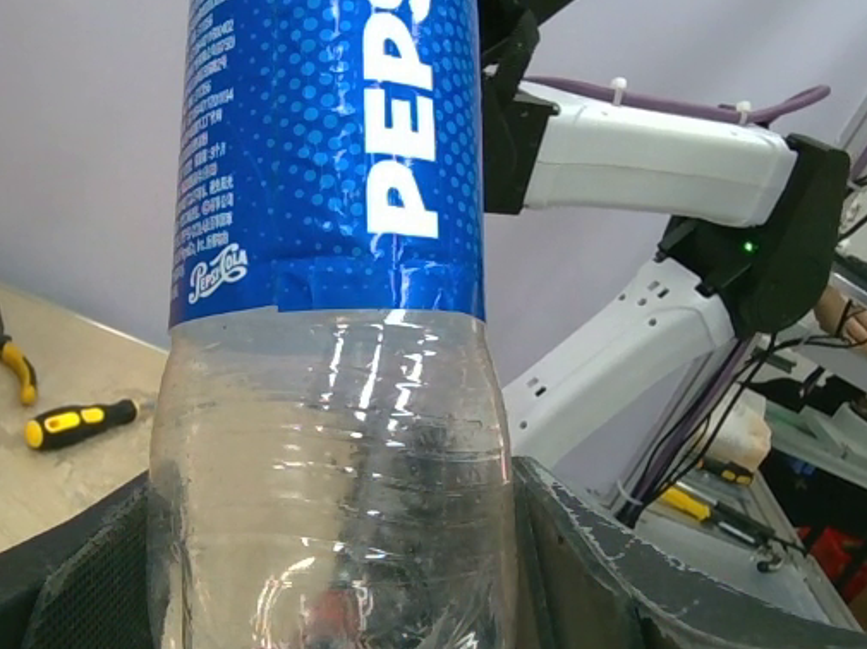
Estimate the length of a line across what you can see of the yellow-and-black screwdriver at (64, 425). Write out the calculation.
True size ≈ 9.5 cm
Endpoints: (25, 439), (134, 403)
Size in pixels = √((134 − 25)² + (439 − 403)²) = 115 px
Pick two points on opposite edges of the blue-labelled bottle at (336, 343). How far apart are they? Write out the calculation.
True size ≈ 5.1 cm
Endpoints: (172, 343), (485, 343)
Size in pixels = 485 − 172 = 313 px
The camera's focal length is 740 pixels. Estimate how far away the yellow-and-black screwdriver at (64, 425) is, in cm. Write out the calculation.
Depth = focal length × true size / size in pixels = 740 × 9.5 / 115 = 61.1 cm
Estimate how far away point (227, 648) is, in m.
0.10
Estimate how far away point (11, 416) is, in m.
0.60
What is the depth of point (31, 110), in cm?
74.0
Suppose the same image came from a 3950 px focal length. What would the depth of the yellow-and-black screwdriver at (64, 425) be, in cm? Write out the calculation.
Depth = focal length × true size / size in pixels = 3950 × 9.5 / 115 = 326.3 cm
